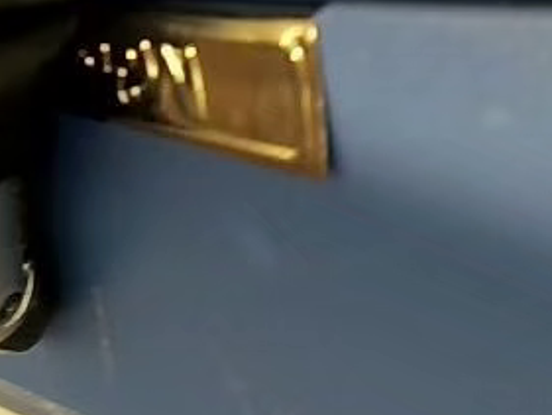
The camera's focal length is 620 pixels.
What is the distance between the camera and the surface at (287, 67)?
7.1 cm.

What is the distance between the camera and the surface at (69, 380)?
11.7 cm.

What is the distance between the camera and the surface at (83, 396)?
11.7 cm.

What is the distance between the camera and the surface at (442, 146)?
6.9 cm.

